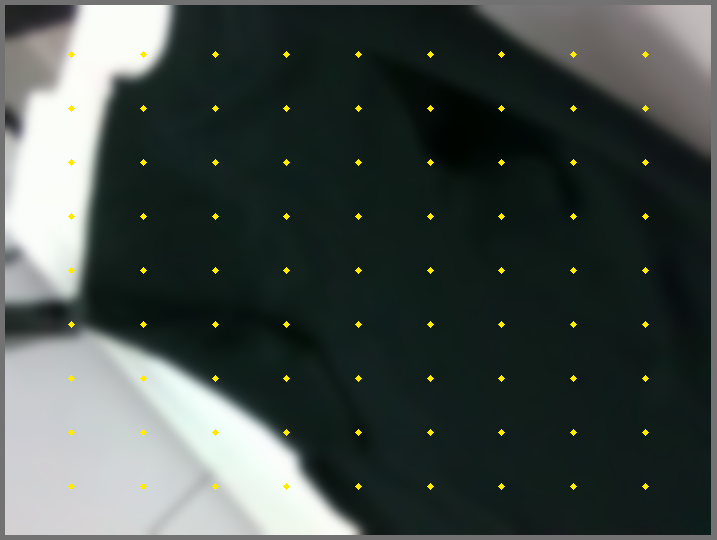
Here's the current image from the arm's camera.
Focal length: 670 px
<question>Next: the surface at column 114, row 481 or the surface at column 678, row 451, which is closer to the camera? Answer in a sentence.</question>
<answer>In the comparison between the surface at column 114, row 481 and the surface at column 678, row 451, the closer to the camera is the surface at column 678, row 451.</answer>
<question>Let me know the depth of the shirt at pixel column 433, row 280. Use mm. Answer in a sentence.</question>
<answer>The camera sees the shirt at pixel column 433, row 280 at a depth of 355 mm.</answer>
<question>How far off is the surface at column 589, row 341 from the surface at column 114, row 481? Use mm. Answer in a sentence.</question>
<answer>Between the surface at column 114, row 481 and the surface at column 589, row 341, the distance is 769 mm.</answer>
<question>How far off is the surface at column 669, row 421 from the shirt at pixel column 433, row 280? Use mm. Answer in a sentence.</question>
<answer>The Euclidean distance from the shirt at pixel column 433, row 280 to the surface at column 669, row 421 measures 129 mm.</answer>
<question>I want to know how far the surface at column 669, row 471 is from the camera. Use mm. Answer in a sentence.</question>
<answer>The surface at column 669, row 471 lies at roughly 329 mm from the camera.</answer>
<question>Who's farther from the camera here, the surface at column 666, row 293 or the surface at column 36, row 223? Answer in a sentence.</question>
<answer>Between the surface at column 666, row 293 and the surface at column 36, row 223, the greater distance from the camera belongs to the surface at column 36, row 223.</answer>
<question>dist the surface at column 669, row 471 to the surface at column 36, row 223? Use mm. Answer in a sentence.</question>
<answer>The 3D distance between the surface at column 669, row 471 and the surface at column 36, row 223 comes to 676 mm.</answer>
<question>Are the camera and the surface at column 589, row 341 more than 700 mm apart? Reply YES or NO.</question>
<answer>NO</answer>
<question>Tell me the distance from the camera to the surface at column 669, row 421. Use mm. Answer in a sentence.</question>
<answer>The distance between the lens and the surface at column 669, row 421 is 311 mm.</answer>
